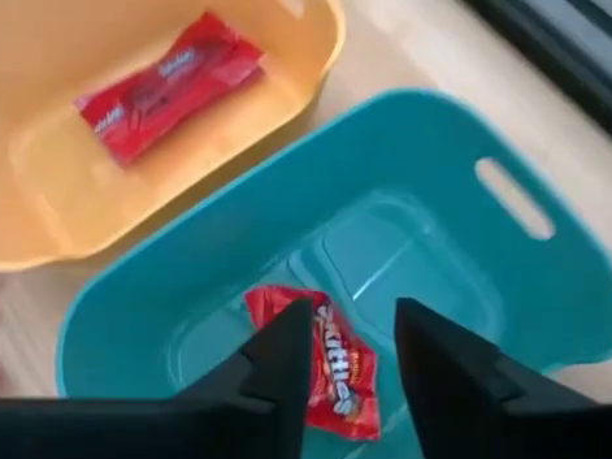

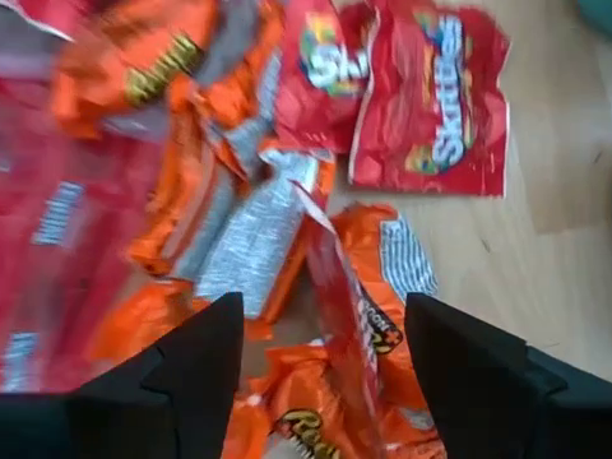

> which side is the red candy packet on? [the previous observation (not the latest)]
left
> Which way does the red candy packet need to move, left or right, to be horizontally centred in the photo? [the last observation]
left
